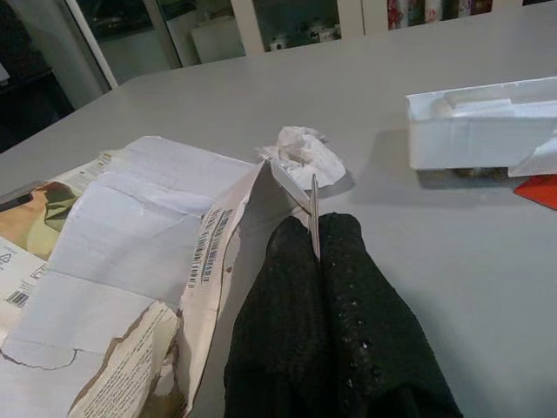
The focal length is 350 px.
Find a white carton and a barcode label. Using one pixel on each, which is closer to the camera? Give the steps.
White carton: pixel (492, 125), depth ≈ 18.5 cm
Barcode label: pixel (207, 244), depth ≈ 11.5 cm
Depths: 11.5 < 18.5
Closer: barcode label
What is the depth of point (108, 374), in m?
0.107
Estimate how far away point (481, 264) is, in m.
0.168
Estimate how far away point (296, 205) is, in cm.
11.9
